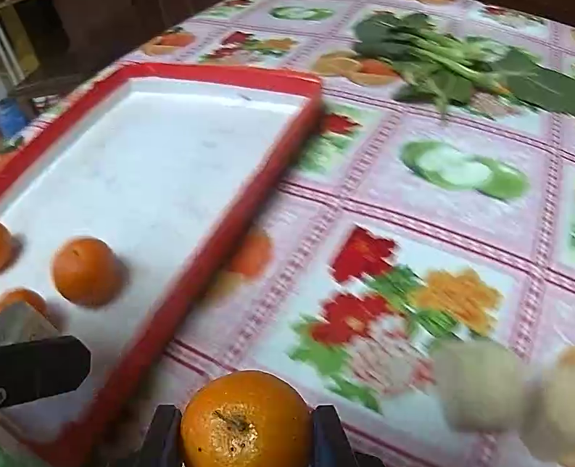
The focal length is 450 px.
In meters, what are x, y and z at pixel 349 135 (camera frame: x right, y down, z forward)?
(0.044, -0.070, 0.308)

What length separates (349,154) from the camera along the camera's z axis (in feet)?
0.953

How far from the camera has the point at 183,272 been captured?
197 mm

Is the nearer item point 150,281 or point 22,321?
point 22,321

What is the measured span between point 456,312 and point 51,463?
0.191 m

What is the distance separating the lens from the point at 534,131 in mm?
298

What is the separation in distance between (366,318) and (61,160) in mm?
275

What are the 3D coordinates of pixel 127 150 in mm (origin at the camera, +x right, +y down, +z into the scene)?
(-120, -66, 323)

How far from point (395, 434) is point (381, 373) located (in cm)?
2.8

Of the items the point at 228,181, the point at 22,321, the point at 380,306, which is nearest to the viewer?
the point at 22,321

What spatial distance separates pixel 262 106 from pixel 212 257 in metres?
0.170

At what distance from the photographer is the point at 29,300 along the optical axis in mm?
197

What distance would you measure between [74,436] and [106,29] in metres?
1.600

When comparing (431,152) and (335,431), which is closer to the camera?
(335,431)

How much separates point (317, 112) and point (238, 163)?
0.266 feet

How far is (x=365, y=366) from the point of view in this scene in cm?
18.6

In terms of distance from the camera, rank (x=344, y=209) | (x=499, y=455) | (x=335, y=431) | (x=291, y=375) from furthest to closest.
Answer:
(x=344, y=209)
(x=291, y=375)
(x=499, y=455)
(x=335, y=431)

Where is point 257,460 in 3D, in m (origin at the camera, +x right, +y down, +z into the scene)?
(-0.006, 0.052, 0.092)

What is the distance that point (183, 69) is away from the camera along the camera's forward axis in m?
0.359

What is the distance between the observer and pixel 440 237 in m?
0.233

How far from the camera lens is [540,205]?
9.58 inches

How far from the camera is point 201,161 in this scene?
0.985 feet
